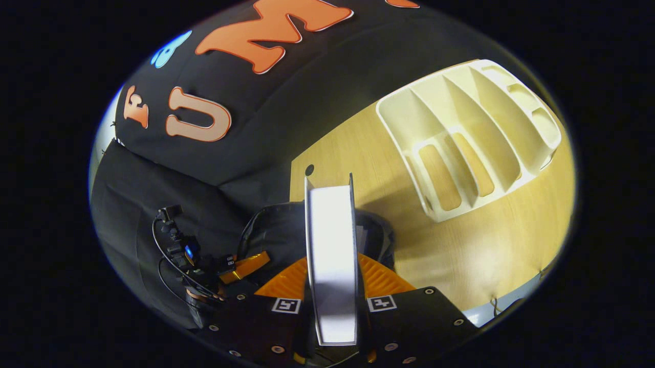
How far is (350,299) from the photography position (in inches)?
3.85

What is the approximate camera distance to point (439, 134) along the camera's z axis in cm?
32.1

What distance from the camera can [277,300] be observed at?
6.5 cm

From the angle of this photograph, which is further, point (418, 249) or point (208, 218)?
point (208, 218)

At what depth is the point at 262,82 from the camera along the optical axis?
1.209 ft

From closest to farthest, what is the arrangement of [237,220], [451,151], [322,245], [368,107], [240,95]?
1. [322,245]
2. [451,151]
3. [240,95]
4. [368,107]
5. [237,220]

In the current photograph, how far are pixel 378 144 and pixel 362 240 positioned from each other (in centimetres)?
31.6

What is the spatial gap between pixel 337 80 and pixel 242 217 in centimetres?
94.9

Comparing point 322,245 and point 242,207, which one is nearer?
point 322,245

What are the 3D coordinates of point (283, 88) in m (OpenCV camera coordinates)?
(-0.144, -0.357, 0.414)

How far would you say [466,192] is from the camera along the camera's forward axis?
10.17 inches

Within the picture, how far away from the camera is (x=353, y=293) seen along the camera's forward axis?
10.0 cm

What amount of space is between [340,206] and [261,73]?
493 millimetres

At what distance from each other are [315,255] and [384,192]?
0.337m

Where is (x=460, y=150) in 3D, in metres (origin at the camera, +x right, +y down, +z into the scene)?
(0.292, -0.096, 0.274)

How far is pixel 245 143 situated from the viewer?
627 mm

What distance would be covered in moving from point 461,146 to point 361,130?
1.161 ft

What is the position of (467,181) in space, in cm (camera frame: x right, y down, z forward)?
(29.3, -1.8, 26.1)

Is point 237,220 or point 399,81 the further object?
point 237,220

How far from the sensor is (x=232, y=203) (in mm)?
895

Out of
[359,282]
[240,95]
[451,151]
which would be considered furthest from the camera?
[240,95]

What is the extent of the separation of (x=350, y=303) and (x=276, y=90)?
0.583 metres

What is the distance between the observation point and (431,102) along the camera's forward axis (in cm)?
24.3
